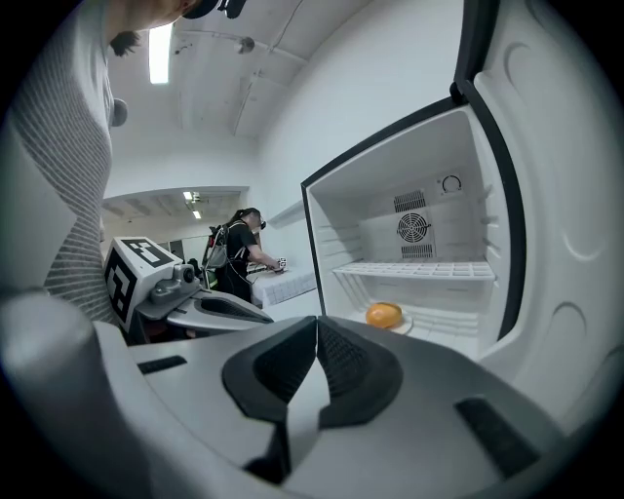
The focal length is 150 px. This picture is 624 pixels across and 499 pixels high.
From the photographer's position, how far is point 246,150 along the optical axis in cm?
228.6

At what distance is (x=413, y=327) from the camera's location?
1.004 ft

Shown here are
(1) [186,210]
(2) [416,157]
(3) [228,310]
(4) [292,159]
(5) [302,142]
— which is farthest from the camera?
(1) [186,210]

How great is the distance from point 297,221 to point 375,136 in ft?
5.459

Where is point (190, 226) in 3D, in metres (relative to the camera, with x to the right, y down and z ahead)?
(-4.103, -0.676, 4.007)

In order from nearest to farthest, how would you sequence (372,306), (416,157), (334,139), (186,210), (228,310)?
(228,310) < (416,157) < (372,306) < (334,139) < (186,210)

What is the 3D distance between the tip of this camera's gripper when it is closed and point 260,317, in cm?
6.7

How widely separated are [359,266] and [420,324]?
0.228 m

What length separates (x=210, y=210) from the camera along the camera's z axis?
14.086 ft

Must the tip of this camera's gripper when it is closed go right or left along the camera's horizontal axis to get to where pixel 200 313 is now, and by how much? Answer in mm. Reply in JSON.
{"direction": "left", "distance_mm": 103}

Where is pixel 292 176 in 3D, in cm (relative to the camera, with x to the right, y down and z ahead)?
(-26.3, -81.4, 160.2)

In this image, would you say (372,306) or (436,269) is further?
(372,306)

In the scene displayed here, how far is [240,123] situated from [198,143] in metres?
0.793

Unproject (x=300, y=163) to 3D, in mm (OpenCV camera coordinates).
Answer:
(-149, -894, 1443)

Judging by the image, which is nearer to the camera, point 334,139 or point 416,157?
point 416,157

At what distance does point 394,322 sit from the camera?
0.317 m

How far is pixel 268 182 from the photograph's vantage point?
2140 millimetres

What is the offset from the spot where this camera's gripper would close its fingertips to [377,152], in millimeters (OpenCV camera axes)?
(119, -222, 118)

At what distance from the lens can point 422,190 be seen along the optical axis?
1.074 feet

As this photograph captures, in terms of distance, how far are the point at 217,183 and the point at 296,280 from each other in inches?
79.23

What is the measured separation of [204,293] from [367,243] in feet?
1.545

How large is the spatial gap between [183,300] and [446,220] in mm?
520

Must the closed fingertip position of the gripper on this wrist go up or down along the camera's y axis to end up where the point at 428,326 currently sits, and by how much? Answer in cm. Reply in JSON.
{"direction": "down", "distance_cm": 14.7}

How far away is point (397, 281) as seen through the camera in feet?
1.408

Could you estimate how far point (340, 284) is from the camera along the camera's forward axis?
427 mm

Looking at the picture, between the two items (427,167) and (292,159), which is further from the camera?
(292,159)

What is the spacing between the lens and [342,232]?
446 mm
